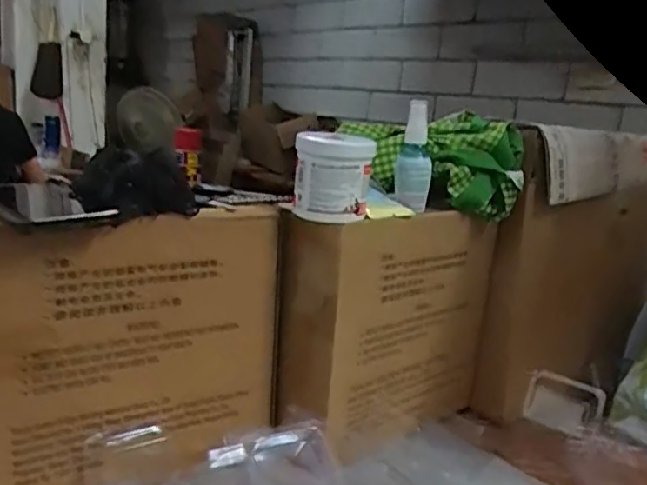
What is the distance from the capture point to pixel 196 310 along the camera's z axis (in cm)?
61.9

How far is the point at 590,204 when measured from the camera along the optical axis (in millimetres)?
831

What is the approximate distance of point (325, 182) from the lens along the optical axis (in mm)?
611

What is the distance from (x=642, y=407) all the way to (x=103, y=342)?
656 mm

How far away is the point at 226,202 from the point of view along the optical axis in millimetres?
623

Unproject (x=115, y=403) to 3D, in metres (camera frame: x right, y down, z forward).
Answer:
(-0.194, 0.150, 0.586)

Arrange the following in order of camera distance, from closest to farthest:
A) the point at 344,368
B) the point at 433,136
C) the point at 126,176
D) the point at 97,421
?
the point at 126,176 < the point at 97,421 < the point at 344,368 < the point at 433,136

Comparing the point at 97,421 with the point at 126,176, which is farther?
the point at 97,421

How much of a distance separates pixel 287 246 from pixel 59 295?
0.734 feet

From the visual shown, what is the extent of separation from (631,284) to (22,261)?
0.815 metres

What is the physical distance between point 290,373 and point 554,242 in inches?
15.36

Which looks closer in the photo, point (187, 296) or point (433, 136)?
point (187, 296)

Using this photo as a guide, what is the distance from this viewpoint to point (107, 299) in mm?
561

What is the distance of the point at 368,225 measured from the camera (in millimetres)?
645

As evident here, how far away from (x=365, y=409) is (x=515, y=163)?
329 mm

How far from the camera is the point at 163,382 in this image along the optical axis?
614mm

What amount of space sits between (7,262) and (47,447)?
17.4 cm

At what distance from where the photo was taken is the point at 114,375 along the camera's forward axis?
0.578m

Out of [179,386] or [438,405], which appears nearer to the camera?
[179,386]

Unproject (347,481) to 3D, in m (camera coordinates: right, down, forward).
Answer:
(0.025, 0.246, 0.647)

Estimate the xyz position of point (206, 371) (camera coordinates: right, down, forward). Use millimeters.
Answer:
(-119, 131, 639)

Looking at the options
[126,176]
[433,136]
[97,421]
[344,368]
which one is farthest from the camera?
[433,136]

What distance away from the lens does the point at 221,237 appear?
61.2cm
